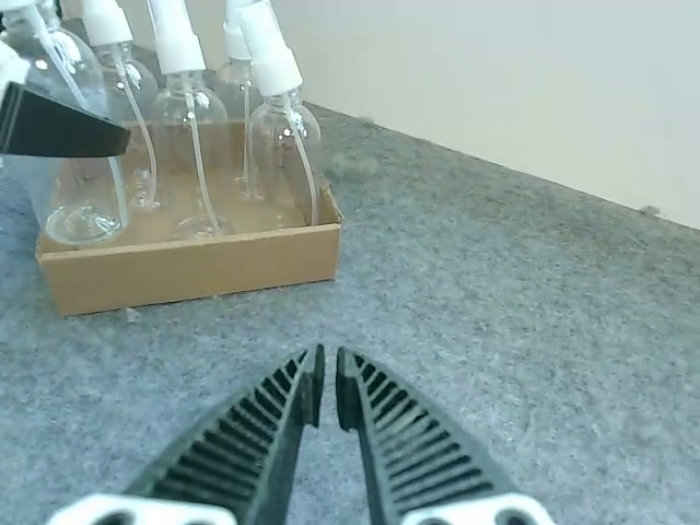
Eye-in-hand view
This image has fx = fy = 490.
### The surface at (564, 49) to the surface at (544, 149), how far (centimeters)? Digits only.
8.0

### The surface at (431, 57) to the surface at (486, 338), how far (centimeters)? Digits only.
26.3

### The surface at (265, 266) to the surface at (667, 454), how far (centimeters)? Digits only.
22.4

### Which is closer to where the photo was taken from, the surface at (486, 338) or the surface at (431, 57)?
surface at (486, 338)

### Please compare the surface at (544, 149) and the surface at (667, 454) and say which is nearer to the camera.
surface at (667, 454)

